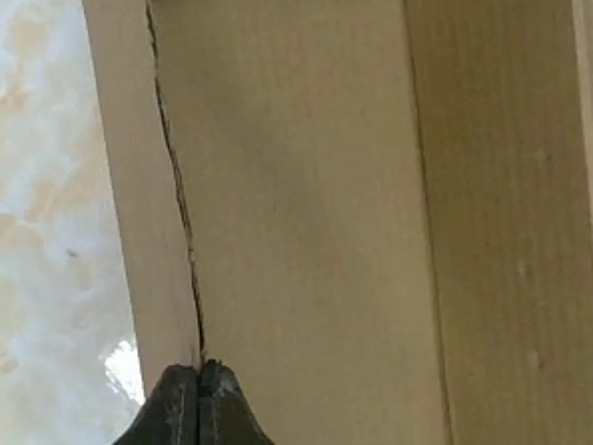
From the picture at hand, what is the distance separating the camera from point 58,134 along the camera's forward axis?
9.26 inches

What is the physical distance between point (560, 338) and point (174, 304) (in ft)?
0.312

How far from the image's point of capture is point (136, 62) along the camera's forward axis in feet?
0.482

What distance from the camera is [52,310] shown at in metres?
0.242

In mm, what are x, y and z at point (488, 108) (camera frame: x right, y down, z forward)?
(46, -27, 200)

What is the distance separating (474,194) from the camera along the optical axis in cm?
20.7

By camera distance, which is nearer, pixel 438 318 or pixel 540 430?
pixel 540 430

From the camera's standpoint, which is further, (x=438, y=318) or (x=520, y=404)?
(x=438, y=318)

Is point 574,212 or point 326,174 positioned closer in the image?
point 574,212

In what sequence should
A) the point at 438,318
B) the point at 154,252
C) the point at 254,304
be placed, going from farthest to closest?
1. the point at 438,318
2. the point at 254,304
3. the point at 154,252

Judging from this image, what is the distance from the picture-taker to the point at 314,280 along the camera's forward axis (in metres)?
0.211

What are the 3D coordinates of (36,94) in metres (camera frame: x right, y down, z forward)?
(-0.079, -0.039, 0.234)

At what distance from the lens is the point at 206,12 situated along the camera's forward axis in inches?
7.82

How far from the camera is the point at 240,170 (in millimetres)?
203

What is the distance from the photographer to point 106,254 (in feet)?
0.780

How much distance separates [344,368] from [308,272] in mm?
28

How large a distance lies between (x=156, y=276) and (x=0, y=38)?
117 mm

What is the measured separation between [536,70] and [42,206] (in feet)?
0.477

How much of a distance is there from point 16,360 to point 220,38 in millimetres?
125

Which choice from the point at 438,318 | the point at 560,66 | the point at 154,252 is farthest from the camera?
the point at 438,318

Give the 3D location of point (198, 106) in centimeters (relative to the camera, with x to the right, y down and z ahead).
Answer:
(-2.5, -2.9, 19.8)

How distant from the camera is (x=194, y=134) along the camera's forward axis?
0.197m

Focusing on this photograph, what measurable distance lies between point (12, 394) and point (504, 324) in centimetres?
15.6
